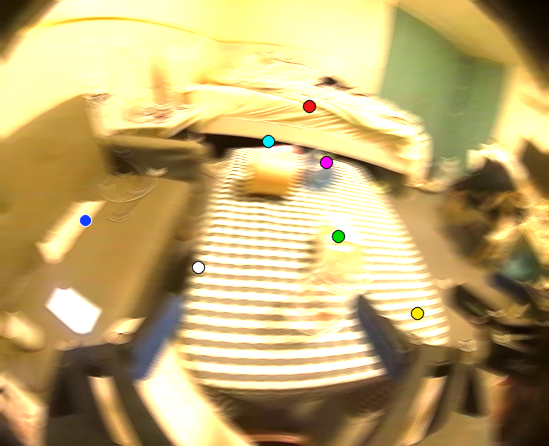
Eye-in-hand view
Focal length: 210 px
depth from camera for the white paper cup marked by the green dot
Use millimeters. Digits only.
267
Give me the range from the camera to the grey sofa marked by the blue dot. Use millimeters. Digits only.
554
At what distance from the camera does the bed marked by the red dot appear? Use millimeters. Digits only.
1212
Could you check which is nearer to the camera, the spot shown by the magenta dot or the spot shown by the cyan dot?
spot shown by the magenta dot
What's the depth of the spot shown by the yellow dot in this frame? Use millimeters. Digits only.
257
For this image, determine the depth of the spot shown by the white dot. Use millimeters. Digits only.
278
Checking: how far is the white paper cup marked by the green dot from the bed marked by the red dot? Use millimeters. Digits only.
1296
